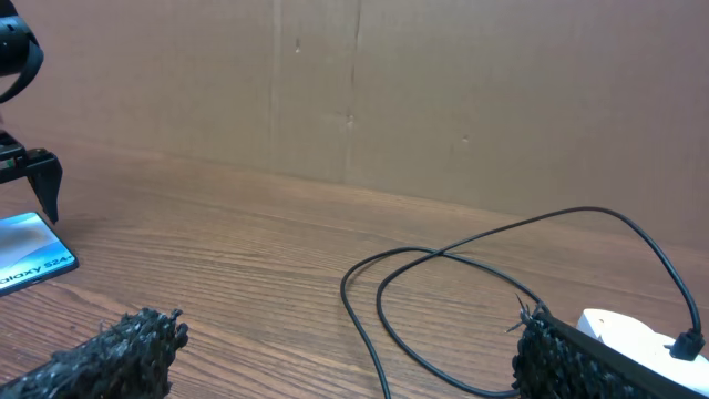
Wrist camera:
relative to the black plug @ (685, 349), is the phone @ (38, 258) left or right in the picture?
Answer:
left
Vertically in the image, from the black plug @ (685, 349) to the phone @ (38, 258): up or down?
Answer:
up
